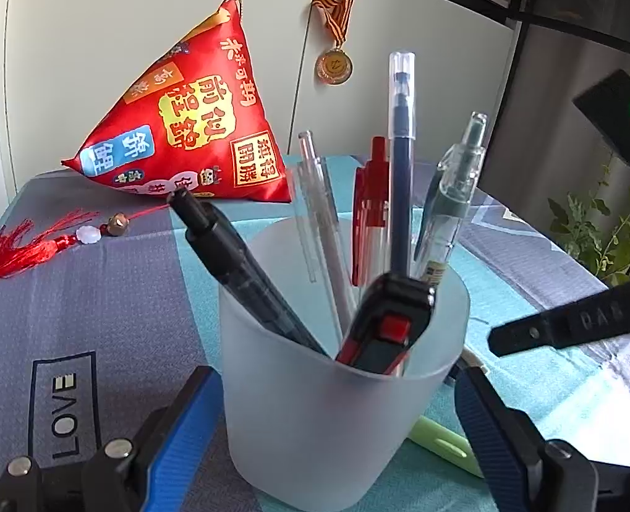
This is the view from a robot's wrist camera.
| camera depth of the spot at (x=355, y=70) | 65.4 cm |
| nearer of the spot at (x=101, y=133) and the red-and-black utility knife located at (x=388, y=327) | the red-and-black utility knife located at (x=388, y=327) |
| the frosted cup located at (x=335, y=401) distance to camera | 8.4 cm |
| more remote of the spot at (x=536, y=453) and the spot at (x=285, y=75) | the spot at (x=285, y=75) |
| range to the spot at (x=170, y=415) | 8.5 cm |
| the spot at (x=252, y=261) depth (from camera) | 8.9 cm |
